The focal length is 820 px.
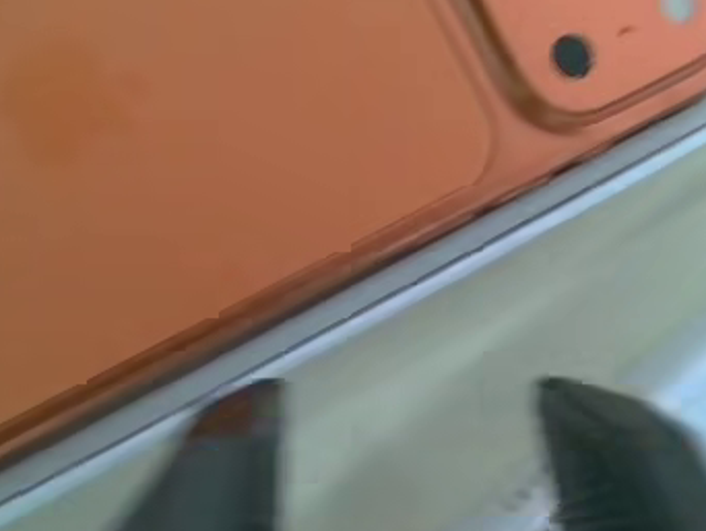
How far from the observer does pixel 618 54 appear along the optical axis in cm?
13.6

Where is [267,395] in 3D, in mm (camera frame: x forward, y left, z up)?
(90, 10, -14)

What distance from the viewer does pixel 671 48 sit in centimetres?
13.9

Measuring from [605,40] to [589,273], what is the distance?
45mm

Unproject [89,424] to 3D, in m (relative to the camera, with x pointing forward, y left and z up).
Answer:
(0.114, 0.038, -0.023)

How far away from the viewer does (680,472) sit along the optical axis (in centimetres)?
7.1

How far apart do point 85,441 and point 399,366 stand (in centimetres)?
5.8

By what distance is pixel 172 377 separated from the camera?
0.382ft

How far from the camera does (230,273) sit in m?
0.116

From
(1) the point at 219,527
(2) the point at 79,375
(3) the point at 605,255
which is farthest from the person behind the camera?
(3) the point at 605,255

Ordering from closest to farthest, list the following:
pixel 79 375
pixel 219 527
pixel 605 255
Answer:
1. pixel 219 527
2. pixel 79 375
3. pixel 605 255

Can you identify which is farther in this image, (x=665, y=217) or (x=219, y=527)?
(x=665, y=217)

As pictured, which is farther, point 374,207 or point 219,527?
point 374,207

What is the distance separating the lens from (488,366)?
0.153 metres

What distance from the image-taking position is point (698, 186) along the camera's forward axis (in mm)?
166

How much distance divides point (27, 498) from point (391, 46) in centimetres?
8.5

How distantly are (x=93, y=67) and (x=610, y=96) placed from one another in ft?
0.261

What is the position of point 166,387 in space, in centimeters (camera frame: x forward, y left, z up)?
(11.7, 2.7, -1.8)

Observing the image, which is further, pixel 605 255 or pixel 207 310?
pixel 605 255

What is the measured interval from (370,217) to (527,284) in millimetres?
48

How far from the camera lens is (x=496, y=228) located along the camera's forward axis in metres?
0.139

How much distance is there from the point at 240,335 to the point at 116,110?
0.036 metres

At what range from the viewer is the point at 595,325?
15.9cm
